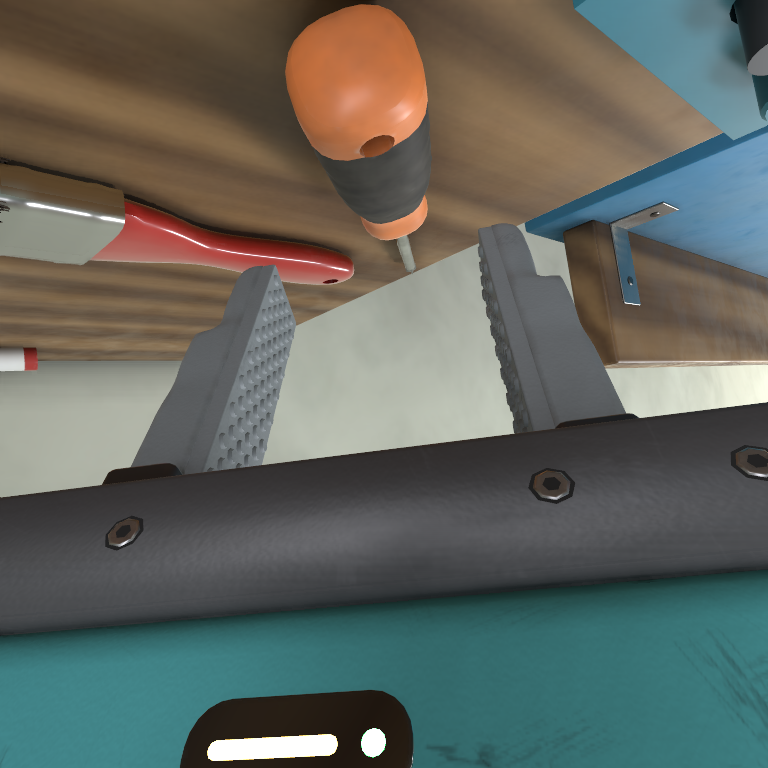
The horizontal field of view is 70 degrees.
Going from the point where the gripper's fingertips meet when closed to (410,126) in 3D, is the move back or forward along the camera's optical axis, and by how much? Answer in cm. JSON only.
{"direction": "back", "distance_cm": 1.9}

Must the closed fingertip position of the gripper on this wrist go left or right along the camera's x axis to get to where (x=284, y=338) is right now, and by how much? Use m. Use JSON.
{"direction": "left", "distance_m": 0.026}

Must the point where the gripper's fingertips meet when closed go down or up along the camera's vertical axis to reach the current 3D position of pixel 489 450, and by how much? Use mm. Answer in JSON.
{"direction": "down", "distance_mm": 37}

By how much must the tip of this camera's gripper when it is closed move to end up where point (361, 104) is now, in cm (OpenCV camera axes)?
(-0.4, -3.3, -2.9)

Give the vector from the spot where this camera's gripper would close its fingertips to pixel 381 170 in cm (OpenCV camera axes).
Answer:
(0.0, -2.8, -0.4)

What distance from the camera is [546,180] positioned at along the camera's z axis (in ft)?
0.778

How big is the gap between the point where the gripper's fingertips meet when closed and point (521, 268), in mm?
43

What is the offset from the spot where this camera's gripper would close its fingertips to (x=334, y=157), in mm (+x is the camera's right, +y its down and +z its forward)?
(-11, -27, -15)

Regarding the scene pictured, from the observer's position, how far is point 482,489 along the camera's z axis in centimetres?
6.1

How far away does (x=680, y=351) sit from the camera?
52.0cm

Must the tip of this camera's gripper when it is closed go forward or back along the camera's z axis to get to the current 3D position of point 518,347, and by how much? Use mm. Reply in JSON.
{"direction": "back", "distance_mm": 50}

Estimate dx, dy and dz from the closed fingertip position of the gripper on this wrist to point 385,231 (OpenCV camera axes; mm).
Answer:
(1, -29, 57)

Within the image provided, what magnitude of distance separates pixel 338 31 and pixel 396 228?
0.291 feet

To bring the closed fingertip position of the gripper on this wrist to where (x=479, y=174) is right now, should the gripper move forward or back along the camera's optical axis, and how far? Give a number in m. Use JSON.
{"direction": "forward", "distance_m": 0.073}

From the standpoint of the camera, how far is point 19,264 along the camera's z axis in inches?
9.99

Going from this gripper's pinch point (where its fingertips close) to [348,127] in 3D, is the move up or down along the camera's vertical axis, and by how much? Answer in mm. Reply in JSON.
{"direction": "up", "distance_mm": 29}

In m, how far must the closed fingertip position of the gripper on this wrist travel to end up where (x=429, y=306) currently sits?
0.647

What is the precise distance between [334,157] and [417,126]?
2.2 centimetres

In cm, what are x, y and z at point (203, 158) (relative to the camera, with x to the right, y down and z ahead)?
(-6.1, -7.6, 18.6)
